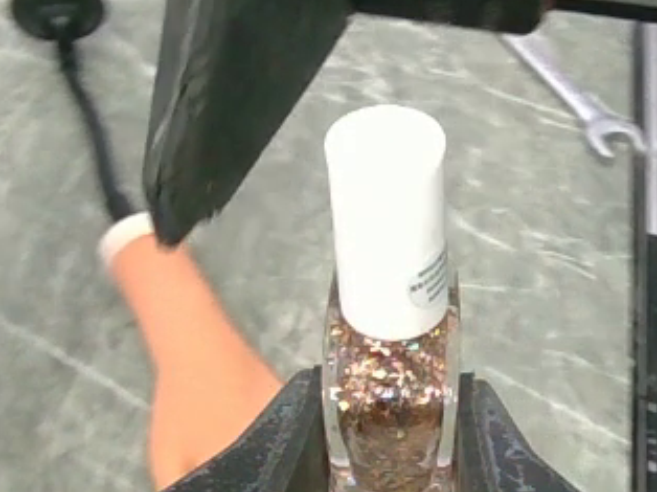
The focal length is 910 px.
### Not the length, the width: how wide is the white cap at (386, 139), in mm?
15

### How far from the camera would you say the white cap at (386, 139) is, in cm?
11.5

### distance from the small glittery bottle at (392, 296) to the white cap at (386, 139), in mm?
22

